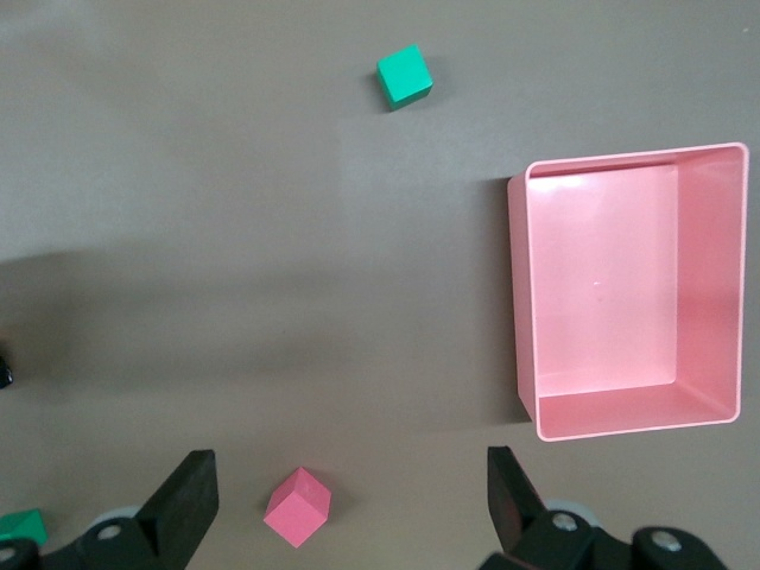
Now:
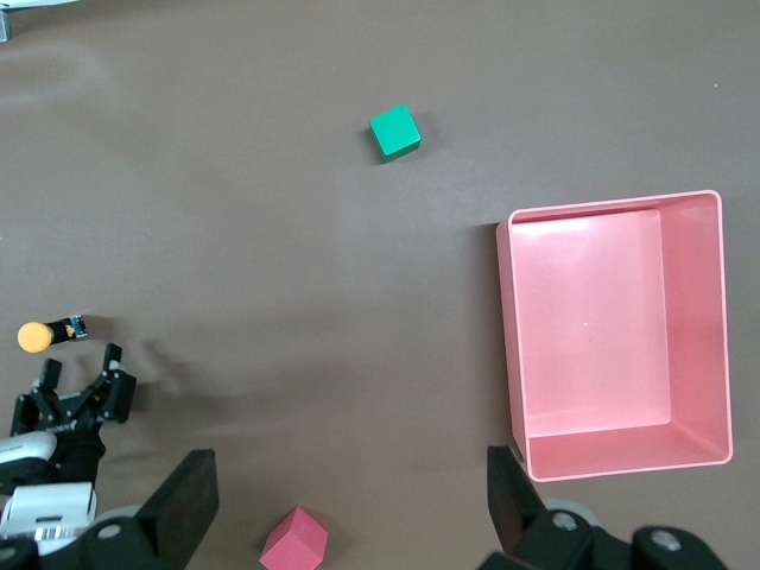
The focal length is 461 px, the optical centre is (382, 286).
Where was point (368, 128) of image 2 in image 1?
[375, 72]
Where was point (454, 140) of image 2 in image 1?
[466, 87]
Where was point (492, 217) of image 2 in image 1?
[504, 171]
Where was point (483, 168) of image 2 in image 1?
[496, 117]
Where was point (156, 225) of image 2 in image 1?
[145, 176]
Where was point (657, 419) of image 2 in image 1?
[663, 379]
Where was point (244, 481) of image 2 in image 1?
[245, 443]
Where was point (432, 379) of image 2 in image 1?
[439, 339]
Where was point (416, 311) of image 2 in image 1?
[423, 270]
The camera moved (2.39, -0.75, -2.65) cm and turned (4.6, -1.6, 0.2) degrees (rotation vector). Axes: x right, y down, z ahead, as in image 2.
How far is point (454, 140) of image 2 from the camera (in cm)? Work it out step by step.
In image 1: (466, 87)
Lens distortion: small
Without the rotation = (466, 87) rotated by (-4.6, 1.6, -0.2) degrees = (476, 128)
Parallax in x = 476 - 454 = 22 px
Pixels from centre = 476 - 382 = 94 px
Depth = (focal length * move right - pixels from centre * move ahead) / parallax = (461 * 2.39 - 94 * (-2.65)) / 22 = (1101.79 - (-249.1)) / 22 = 1350.89 / 22 = 61.4 cm
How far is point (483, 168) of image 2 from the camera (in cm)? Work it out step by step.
In image 1: (496, 117)
Lens distortion: small
Without the rotation = (496, 117) rotated by (-4.6, 1.6, -0.2) degrees = (506, 156)
Parallax in x = 506 - 483 = 23 px
Pixels from centre = 506 - 382 = 124 px
Depth = (focal length * move right - pixels from centre * move ahead) / parallax = (461 * 2.39 - 124 * (-2.65)) / 23 = (1101.79 - (-328.6)) / 23 = 1430.39 / 23 = 62.2 cm
